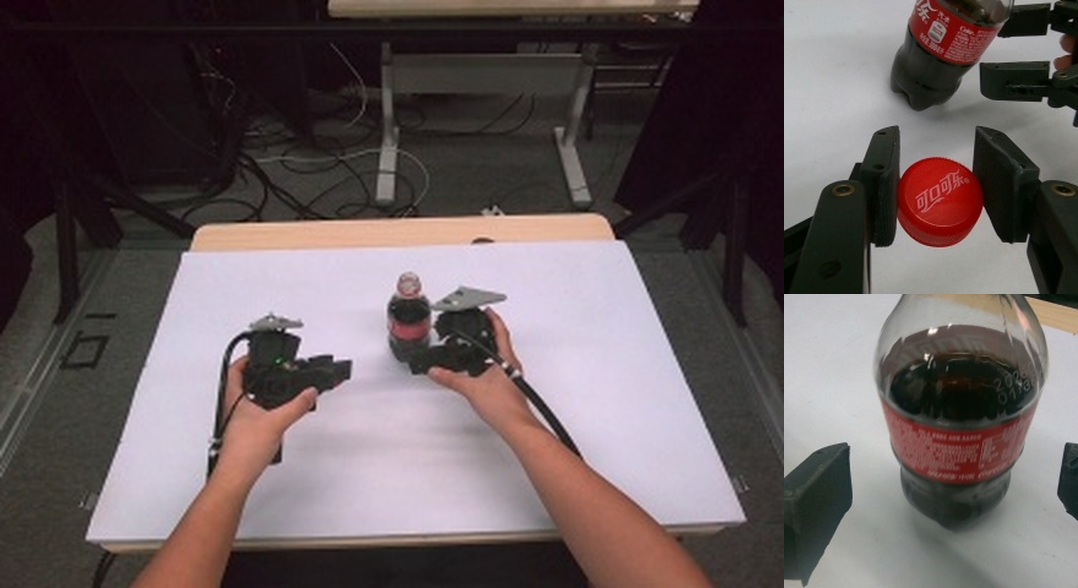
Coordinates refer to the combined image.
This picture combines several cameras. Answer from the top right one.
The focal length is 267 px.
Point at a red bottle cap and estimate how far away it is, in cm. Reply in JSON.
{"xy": [940, 201], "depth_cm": 9.0}
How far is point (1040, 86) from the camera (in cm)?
16.2
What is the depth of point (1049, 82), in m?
0.162
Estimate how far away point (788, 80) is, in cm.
20.9
